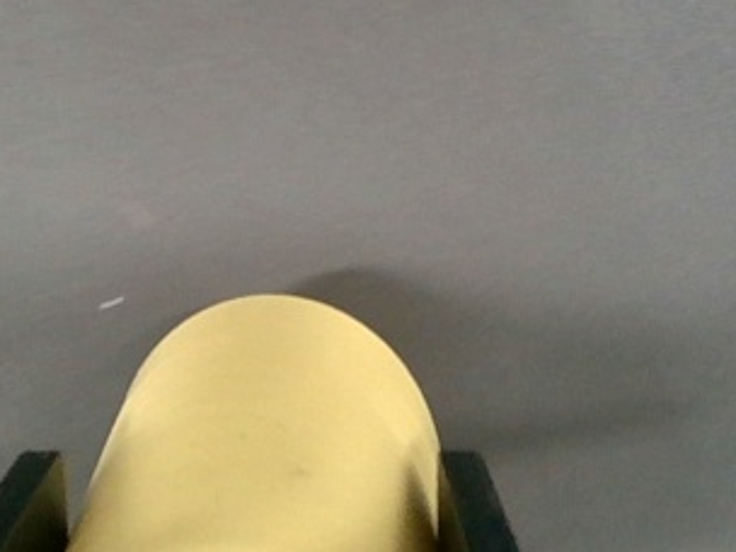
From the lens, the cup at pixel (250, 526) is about 11.8 cm away.
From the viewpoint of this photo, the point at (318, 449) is 13.5 cm away.
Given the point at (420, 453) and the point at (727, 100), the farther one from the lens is the point at (727, 100).
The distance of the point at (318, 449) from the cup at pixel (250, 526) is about 2.0 cm.
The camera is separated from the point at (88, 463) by 22.9 cm.
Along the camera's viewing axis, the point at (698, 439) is 22.8 cm out.
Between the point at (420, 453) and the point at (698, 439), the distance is 9.9 cm.
